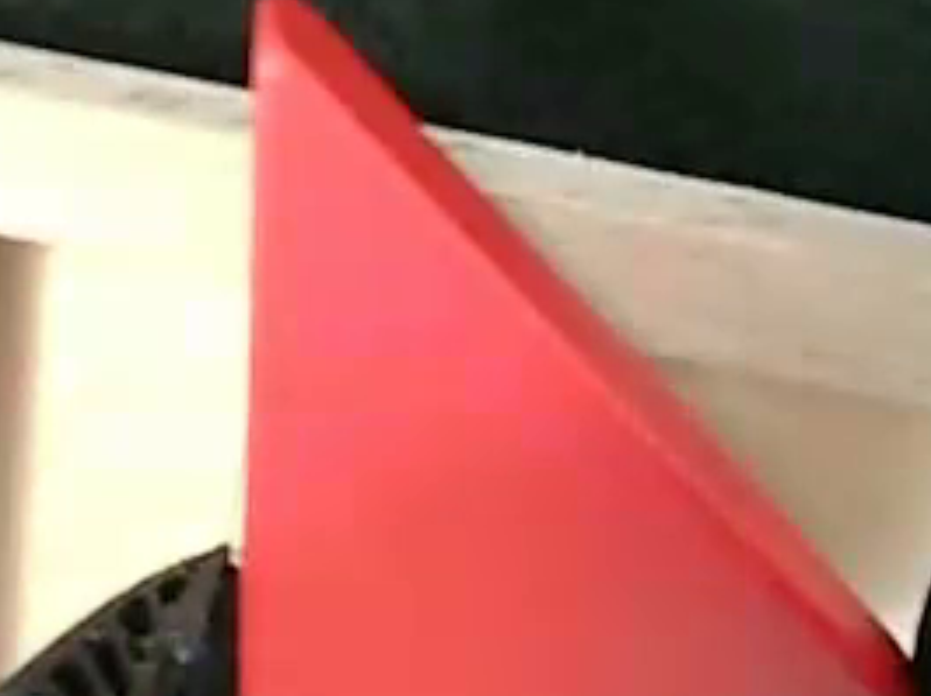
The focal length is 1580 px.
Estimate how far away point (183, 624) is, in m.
0.115
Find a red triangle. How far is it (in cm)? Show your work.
Position in the image: (547, 655)
Edges: (247, 527), (800, 538)
Size in pixels = √((800 - 247)² + (538 - 527)²) = 553 px
Real size ≈ 3.8 cm
Depth = focal length · real size / size in pixels = 1580 · 3.8 / 553 = 10.9 cm
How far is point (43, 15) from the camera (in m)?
0.119
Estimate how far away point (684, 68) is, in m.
0.118
